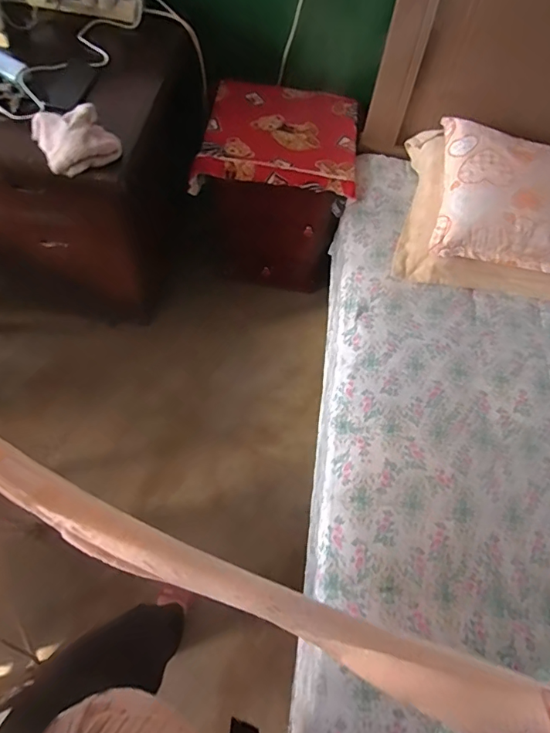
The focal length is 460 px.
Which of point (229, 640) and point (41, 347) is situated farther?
point (41, 347)

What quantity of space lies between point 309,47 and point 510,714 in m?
1.47

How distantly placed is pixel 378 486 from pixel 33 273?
1.21 meters

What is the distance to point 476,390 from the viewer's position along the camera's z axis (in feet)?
3.31

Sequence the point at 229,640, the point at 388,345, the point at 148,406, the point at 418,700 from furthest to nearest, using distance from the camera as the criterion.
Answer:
the point at 148,406 → the point at 229,640 → the point at 388,345 → the point at 418,700

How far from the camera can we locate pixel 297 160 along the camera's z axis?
1228mm

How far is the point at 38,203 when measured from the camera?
3.480 feet

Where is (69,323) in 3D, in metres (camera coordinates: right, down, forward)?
(-0.682, -0.143, 1.528)

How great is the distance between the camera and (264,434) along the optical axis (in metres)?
1.46

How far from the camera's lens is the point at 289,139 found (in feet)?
4.14

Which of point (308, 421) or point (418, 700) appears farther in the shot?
point (308, 421)

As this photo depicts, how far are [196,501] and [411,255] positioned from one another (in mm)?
906

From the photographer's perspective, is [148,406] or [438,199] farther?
[148,406]

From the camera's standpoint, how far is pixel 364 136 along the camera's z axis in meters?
1.30

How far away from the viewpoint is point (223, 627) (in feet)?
3.89

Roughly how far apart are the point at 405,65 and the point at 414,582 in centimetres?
118.3

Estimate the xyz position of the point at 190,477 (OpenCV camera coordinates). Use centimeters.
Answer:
(-25.6, 33.8, 138.9)

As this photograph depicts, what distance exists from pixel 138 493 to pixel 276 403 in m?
0.50

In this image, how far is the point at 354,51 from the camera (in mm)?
1272

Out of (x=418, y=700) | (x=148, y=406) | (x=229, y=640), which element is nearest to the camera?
(x=418, y=700)

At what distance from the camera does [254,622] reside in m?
1.20

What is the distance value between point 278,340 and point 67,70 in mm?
915

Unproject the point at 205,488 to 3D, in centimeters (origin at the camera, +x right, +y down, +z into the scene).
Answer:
(-20.7, 36.6, 137.4)
